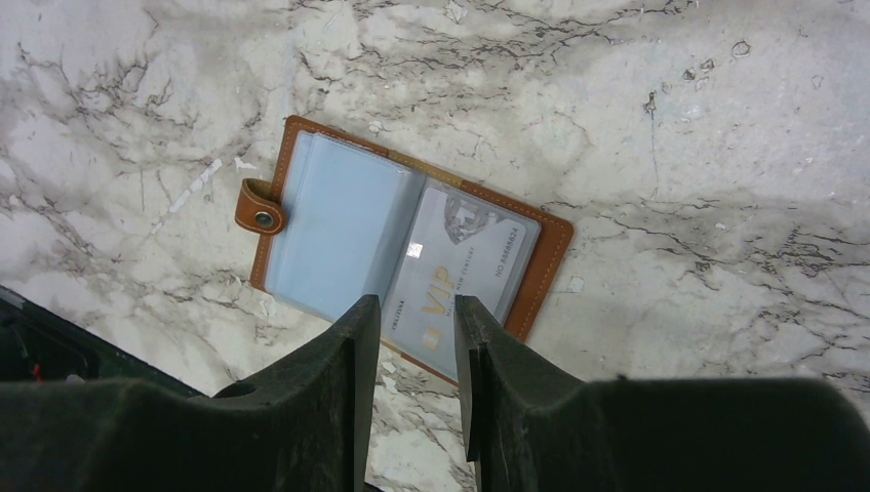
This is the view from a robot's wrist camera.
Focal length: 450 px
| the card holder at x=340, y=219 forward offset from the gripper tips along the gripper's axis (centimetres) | 8.1 |
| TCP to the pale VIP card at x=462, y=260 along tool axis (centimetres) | 5.3 |
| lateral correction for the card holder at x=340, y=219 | left |
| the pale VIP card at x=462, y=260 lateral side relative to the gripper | right |
